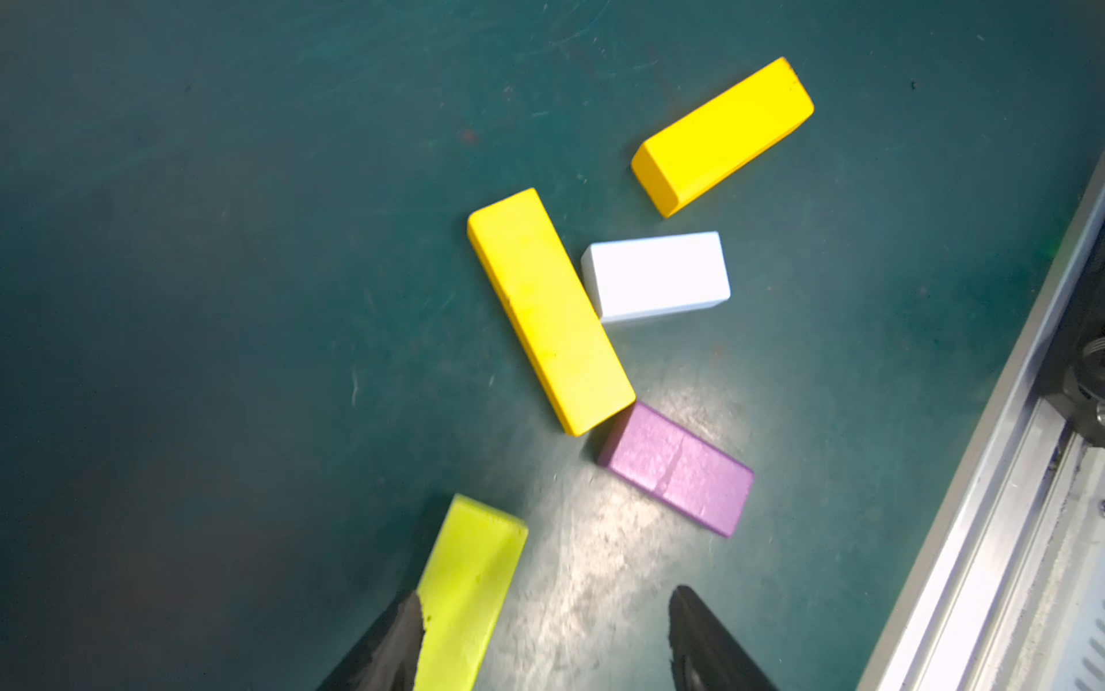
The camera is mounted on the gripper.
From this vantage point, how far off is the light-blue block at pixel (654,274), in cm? 16.0 centimetres.
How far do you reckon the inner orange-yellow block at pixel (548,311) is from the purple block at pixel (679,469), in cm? 7.7 centimetres.
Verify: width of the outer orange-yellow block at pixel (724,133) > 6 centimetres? No.
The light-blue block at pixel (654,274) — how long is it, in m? 0.062 metres.
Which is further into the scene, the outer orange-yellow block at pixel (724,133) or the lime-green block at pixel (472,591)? The outer orange-yellow block.
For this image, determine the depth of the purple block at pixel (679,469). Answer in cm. 15.3 centimetres.
